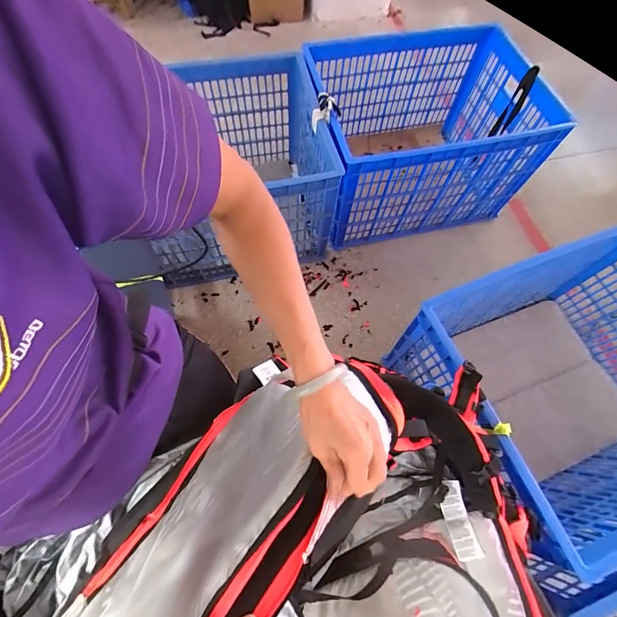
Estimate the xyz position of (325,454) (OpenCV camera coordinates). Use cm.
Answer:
(1.6, 13.6, 31.4)

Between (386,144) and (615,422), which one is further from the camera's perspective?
(386,144)

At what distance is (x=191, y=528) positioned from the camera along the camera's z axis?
1.352 feet

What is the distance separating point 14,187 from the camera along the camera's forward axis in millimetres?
128

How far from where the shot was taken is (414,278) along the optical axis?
4.477 feet

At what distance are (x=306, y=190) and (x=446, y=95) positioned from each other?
0.993 m

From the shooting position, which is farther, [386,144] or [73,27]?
[386,144]

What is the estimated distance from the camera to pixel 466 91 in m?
1.462

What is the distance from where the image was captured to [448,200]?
1.301m

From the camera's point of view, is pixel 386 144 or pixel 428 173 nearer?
pixel 428 173

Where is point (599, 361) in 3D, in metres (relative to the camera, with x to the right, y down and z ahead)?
(1.052, 0.191, 1.221)

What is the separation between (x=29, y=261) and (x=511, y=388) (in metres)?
1.321

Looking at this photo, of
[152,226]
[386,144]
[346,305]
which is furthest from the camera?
[386,144]

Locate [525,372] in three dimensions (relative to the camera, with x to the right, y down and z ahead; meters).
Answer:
(0.795, 0.236, 1.237)

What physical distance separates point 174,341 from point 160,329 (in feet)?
0.087

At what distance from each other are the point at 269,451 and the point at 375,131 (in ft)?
5.293

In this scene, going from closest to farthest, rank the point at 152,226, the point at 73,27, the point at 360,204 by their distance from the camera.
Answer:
the point at 73,27 → the point at 152,226 → the point at 360,204

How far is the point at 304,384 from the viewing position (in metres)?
0.310

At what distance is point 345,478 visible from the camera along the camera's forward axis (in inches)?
12.62

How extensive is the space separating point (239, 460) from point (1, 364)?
1.149 ft

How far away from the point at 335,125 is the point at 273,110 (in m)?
0.464

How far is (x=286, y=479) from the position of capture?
316 mm

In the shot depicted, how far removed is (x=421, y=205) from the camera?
4.243 ft
